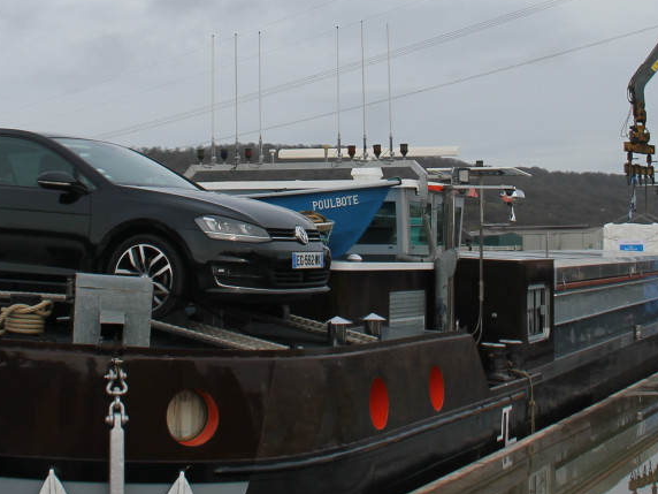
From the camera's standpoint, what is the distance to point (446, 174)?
13.5 m

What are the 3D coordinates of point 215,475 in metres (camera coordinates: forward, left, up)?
(6.35, 0.62, -1.22)

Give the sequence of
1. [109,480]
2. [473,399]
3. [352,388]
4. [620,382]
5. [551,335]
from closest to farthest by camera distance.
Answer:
[109,480] < [352,388] < [473,399] < [551,335] < [620,382]

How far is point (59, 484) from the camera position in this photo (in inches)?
231

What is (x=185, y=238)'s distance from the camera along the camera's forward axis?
7.53 meters

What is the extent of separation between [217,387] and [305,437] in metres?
0.74

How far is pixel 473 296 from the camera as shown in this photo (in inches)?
452

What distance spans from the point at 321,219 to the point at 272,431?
460cm

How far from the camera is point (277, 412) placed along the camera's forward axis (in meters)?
6.62

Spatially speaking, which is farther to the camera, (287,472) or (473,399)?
(473,399)

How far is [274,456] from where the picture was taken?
661 cm

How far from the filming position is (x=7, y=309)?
6426mm

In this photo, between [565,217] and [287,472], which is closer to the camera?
[287,472]

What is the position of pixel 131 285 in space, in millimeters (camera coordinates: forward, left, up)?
(6651, 1139, -219)

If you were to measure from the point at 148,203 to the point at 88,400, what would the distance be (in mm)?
1920

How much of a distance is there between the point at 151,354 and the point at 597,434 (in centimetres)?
600

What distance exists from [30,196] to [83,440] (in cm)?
235

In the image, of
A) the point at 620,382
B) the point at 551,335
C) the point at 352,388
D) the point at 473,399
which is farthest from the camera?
the point at 620,382

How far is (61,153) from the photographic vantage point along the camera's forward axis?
7.91 metres

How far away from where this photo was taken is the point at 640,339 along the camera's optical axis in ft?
60.9

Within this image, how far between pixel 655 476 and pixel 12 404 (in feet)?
17.2

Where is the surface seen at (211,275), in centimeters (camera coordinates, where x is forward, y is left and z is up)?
(751, 77, -19)
